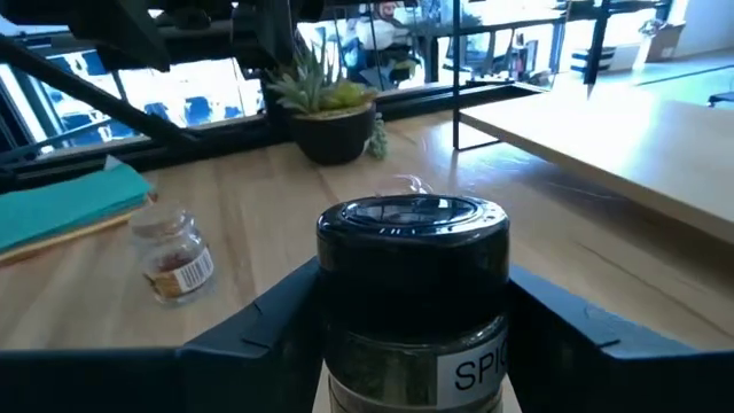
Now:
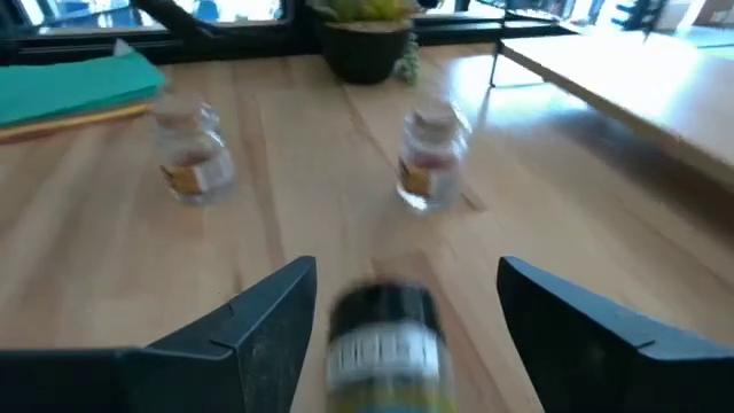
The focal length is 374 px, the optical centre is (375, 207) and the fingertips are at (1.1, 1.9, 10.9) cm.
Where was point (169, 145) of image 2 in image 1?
[149, 252]
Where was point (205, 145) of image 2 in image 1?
[184, 248]
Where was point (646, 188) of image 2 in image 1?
[620, 234]
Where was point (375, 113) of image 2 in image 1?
[349, 191]
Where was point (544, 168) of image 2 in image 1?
[515, 223]
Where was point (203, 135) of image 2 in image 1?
[182, 239]
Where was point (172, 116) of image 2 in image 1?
[151, 226]
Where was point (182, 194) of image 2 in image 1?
[166, 297]
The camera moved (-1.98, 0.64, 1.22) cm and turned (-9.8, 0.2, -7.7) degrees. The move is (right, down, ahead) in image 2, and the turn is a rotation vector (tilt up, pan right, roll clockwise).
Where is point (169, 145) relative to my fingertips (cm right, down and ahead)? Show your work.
In image 1: (149, 252)
Lens distortion: small
Corrected for the turn = (149, 252) rotated by (9.8, -0.2, 7.7) degrees = (147, 157)
Shift in x = 147 - 169 = -22 px
Pixels from centre = 147 - 375 = -228 px
Depth = (focal length * move right - pixels from centre * move ahead) / shift = (374 * (-1.98) - (-228) * 1.22) / (-22) = (-740.52 - (-278.16)) / (-22) = -462.36 / (-22) = 21.0 cm
Right of the camera: about -11.7 cm
Down from the camera: about -3.6 cm
Offset = (right, down, depth) - fingertips = (-11.7, -3.6, 21.0) - (1.1, 1.9, 10.9) = (-12.8, -5.5, 10.1) cm
Would closing now pinch that exact spot? no
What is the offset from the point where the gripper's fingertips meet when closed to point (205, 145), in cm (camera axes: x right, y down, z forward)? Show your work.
In image 1: (184, 248)
Lens distortion: small
Corrected for the turn = (184, 248) rotated by (9.8, -0.2, 7.7) degrees = (183, 158)
Shift in x = 183 - 205 = -22 px
Pixels from centre = 183 - 375 = -192 px
Depth = (focal length * move right - pixels from centre * move ahead) / shift = (374 * (-1.98) - (-192) * 1.22) / (-22) = (-740.52 - (-234.24)) / (-22) = -506.28 / (-22) = 23.0 cm
Right of the camera = (x - centre x) * depth / focal length = (205 - 375) * 23.0 / 374 = -10.5 cm
Down from the camera = (y - centre y) * depth / focal length = (145 - 207) * 23.0 / 374 = -3.8 cm
Offset = (right, down, depth) - fingertips = (-10.5, -3.8, 23.0) - (1.1, 1.9, 10.9) = (-11.6, -5.7, 12.1) cm
Would closing now pinch that exact spot? no
